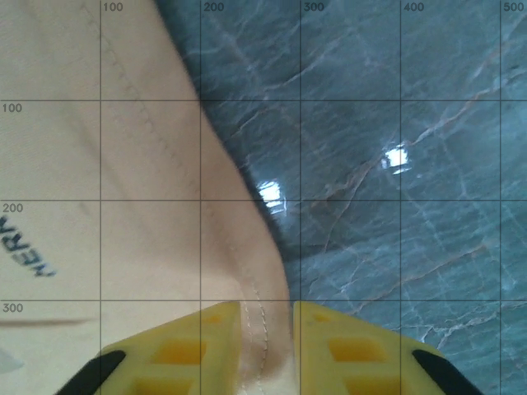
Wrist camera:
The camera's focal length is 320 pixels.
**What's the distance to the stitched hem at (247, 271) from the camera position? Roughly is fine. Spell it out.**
four inches

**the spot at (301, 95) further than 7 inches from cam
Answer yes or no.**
no

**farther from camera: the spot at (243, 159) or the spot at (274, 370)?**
the spot at (274, 370)

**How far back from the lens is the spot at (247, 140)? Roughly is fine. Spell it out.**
three inches

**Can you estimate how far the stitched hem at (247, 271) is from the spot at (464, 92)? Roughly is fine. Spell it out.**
three inches

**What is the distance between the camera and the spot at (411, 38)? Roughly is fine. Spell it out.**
three inches

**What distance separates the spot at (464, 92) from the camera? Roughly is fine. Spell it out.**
three inches

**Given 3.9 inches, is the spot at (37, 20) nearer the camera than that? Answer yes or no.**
yes

